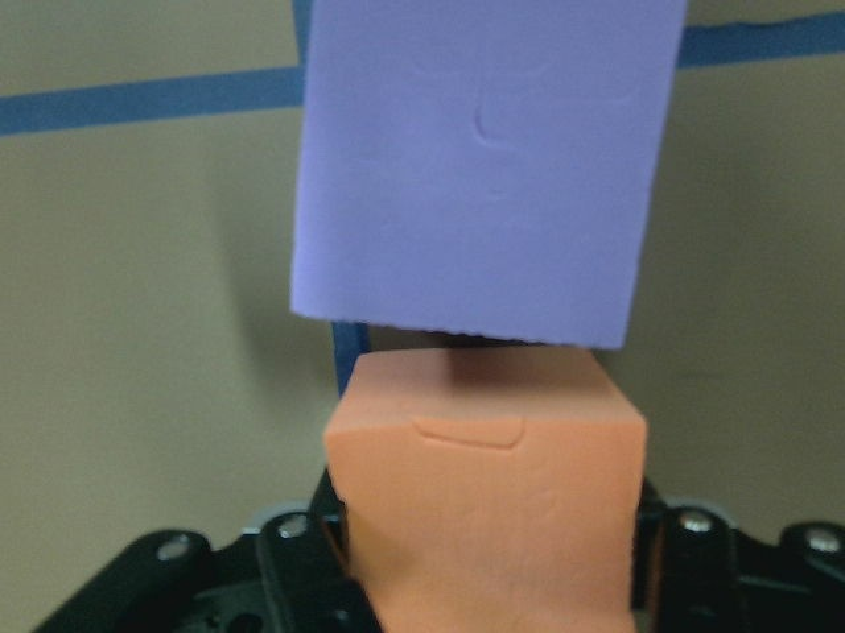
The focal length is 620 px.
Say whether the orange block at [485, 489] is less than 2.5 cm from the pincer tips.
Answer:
No
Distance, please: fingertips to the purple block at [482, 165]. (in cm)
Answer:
8.6 cm
